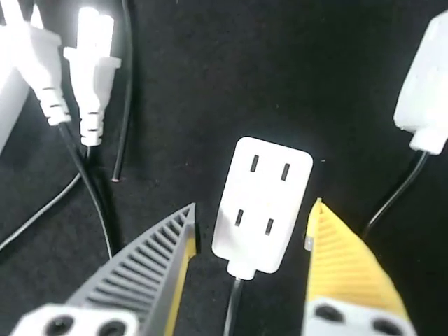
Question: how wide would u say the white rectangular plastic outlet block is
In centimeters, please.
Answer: roughly 2.9 centimetres

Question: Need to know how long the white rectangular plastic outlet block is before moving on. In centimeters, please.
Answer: roughly 5.2 centimetres

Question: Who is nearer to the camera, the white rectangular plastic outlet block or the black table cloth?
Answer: the white rectangular plastic outlet block

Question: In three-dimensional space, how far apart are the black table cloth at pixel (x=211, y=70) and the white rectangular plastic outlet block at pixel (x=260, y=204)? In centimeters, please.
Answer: roughly 6.3 centimetres

